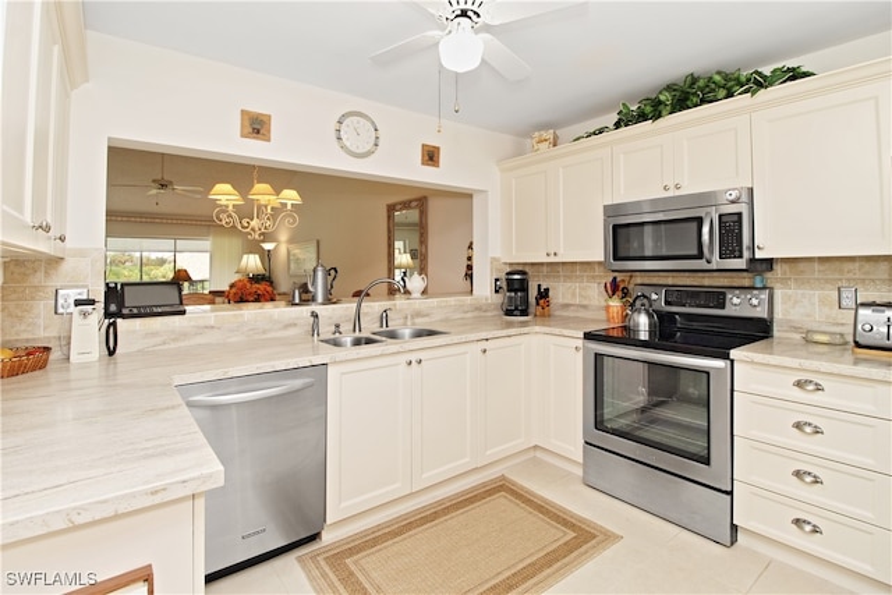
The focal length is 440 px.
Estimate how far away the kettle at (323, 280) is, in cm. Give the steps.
Endpoints: (322, 263), (314, 303)
True size ≈ 26.7 cm
Size in the image = √((322 − 314)² + (303 − 263)²) = 41 px
Depth = focal length × true size / size in the image = 440 × 26.7 / 41 = 286.5 cm
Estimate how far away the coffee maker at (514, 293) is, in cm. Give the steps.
Endpoints: (517, 269), (516, 316)
True size ≈ 36.0 cm
Size in the image = √((517 − 516)² + (316 − 269)²) = 47 px
Depth = focal length × true size / size in the image = 440 × 36.0 / 47 = 337.0 cm
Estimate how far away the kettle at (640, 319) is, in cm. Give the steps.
Endpoints: (641, 293), (641, 340)
True size ≈ 27.1 cm
Size in the image = 340 − 293 = 47 px
Depth = focal length × true size / size in the image = 440 × 27.1 / 47 = 253.7 cm
